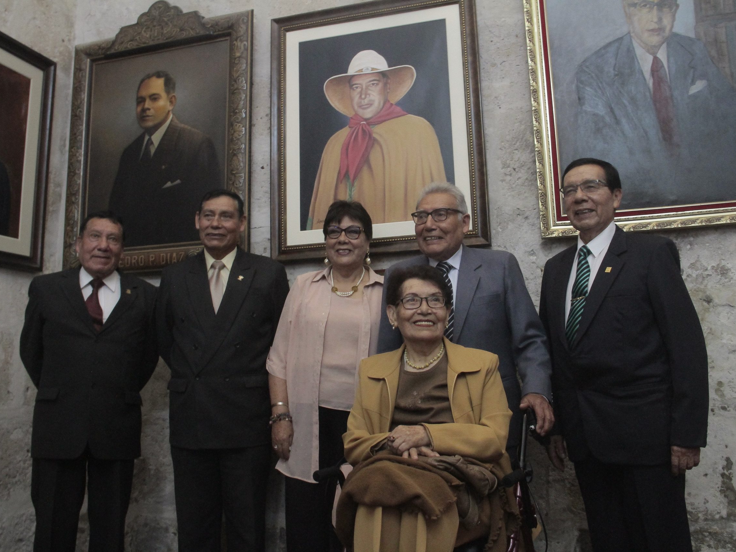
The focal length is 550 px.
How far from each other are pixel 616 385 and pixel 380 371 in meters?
0.93

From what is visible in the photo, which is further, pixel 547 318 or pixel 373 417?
pixel 547 318

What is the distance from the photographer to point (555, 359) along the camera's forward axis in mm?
2383

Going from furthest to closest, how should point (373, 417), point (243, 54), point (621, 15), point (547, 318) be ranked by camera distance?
1. point (243, 54)
2. point (621, 15)
3. point (547, 318)
4. point (373, 417)

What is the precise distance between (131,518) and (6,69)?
3.03 metres

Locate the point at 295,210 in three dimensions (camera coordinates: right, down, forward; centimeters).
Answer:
(-46, -42, 352)

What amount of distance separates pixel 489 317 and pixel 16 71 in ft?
11.6

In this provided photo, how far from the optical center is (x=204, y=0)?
13.0ft

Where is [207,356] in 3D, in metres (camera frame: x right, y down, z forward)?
(-0.80, 0.40, 2.76)

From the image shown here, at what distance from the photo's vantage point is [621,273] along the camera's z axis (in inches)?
87.9

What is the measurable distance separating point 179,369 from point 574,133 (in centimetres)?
253

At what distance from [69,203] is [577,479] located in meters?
3.72

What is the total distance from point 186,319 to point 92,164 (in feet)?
6.00

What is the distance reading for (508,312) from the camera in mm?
2424

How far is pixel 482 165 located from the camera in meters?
3.25

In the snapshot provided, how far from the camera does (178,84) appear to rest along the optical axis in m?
3.90

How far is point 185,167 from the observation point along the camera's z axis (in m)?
3.77

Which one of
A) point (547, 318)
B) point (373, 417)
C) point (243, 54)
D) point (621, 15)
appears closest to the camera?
point (373, 417)

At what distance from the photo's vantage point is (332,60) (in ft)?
11.9

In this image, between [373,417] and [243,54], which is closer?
[373,417]

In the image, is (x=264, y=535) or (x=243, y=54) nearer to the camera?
(x=264, y=535)

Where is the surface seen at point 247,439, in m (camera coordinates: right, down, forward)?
(-0.59, 0.80, 2.70)

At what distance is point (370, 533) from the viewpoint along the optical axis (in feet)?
5.80
